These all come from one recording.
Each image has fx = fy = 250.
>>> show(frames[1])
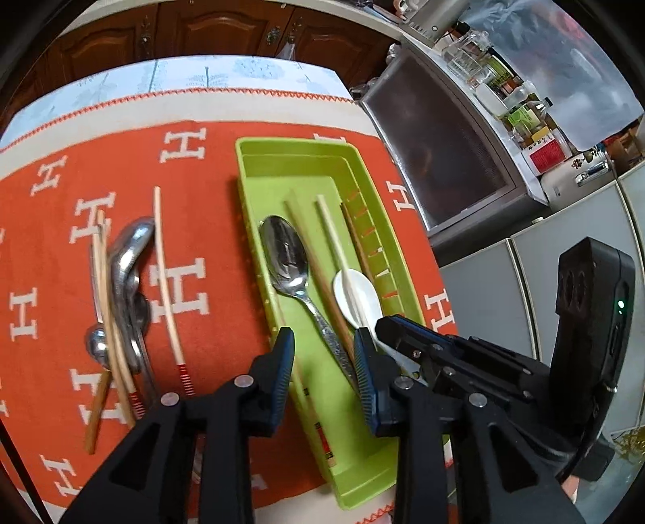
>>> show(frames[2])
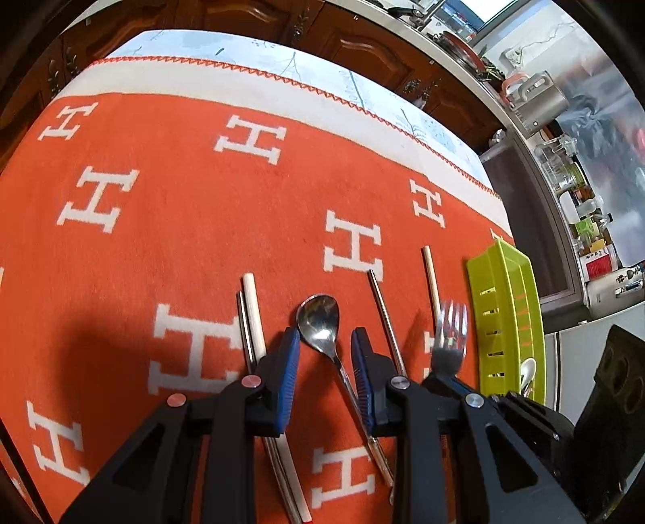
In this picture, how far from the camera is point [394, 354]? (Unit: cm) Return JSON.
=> {"answer_cm": 15.1}
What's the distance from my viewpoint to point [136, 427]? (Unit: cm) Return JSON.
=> {"answer_cm": 7.6}
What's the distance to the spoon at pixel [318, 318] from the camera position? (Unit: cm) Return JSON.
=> {"answer_cm": 13.0}
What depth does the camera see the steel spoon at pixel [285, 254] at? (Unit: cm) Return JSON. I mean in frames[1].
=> {"answer_cm": 18.0}
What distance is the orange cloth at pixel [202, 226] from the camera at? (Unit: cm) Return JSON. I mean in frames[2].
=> {"answer_cm": 12.3}
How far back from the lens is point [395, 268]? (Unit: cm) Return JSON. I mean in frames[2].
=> {"answer_cm": 17.6}
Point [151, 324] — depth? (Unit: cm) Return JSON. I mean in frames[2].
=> {"answer_cm": 9.7}
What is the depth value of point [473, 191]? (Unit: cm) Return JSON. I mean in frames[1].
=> {"answer_cm": 49.8}
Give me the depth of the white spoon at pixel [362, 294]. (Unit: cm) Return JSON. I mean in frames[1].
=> {"answer_cm": 21.3}
